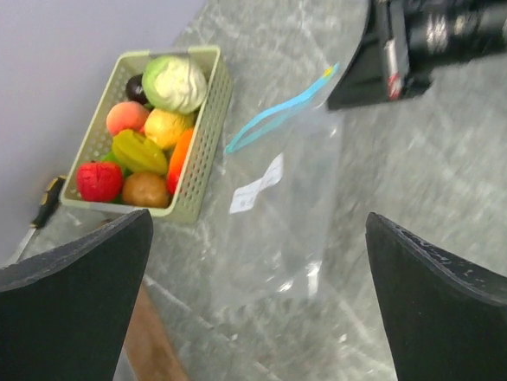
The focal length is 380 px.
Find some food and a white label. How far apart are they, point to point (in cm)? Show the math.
Food: pixel (142, 147), depth ≈ 59.6 cm
White label: pixel (258, 185), depth ≈ 57.6 cm
Offset in the image plane ≈ 19.6 cm
Depth offset = 59.6 − 57.6 = 2.0 cm
Straight-line distance = √(offset in the image plane² + depth offset²) = √(19.6² + 2.0²) = 19.7 cm
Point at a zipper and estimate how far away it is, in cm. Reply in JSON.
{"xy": [279, 113], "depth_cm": 62.2}
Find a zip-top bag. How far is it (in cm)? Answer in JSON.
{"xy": [279, 207], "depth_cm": 55.1}
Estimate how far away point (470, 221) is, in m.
0.467
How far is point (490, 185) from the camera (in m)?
0.477
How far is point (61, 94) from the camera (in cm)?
64.2
